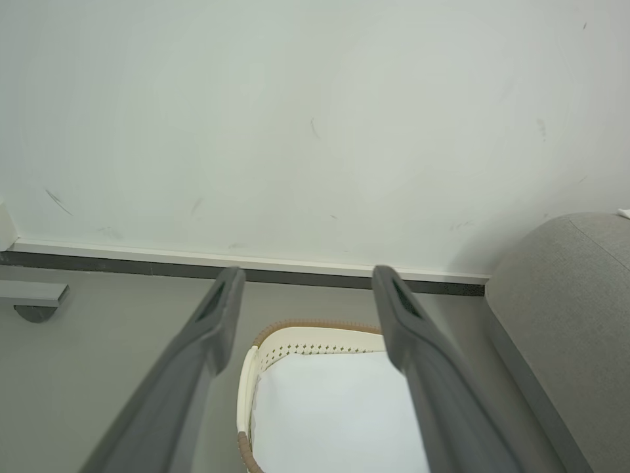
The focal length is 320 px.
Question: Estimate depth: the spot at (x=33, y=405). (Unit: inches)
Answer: 17.9 inches.

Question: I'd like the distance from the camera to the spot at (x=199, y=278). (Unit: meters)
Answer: 0.733 meters.

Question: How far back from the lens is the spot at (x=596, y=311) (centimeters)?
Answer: 47.4 centimeters.

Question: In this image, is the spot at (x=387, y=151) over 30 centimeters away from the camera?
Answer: Yes.

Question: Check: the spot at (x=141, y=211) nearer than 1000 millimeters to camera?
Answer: Yes.

